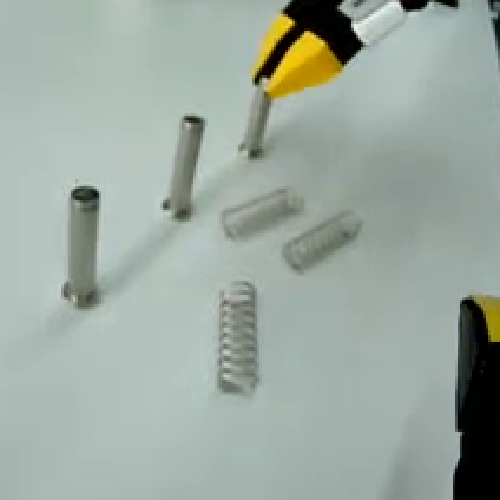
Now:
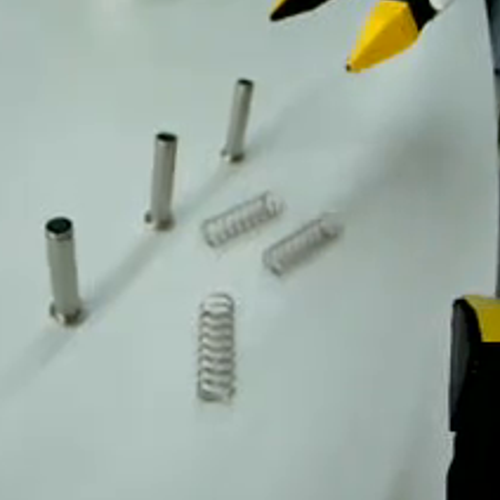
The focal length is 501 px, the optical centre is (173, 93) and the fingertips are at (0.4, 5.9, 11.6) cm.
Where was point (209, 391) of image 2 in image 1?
[229, 381]
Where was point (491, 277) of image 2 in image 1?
out of view
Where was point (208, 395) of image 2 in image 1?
[228, 384]
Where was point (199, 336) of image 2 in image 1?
[219, 324]
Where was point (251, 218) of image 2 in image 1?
[271, 211]
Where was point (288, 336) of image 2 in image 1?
[308, 329]
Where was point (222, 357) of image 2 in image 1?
[244, 346]
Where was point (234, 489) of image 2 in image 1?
[253, 483]
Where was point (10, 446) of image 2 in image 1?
[16, 429]
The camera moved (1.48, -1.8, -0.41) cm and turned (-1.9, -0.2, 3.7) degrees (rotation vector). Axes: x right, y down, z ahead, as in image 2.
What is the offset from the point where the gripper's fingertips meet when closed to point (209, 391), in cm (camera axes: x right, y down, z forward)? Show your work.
Match in image 1: (229, 381)
Lens distortion: too large to triangulate
Depth: about 18.4 cm
Right of the camera: about 1.5 cm
Down from the camera: about 12.6 cm
From the fingertips = (right, down, depth) - fingertips = (1.5, 12.6, 18.4) - (0.4, 5.9, 11.6) = (1.1, 6.7, 6.8) cm
Between the fingers? no
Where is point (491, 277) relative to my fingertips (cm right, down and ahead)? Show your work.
Match in image 1: out of view, so can't triangulate
Depth: about 24.8 cm
Right of the camera: about 19.6 cm
Down from the camera: about 11.3 cm
From the fingertips = (right, down, depth) - fingertips = (19.6, 11.3, 24.8) - (0.4, 5.9, 11.6) = (19.2, 5.4, 13.2) cm
Between the fingers? no
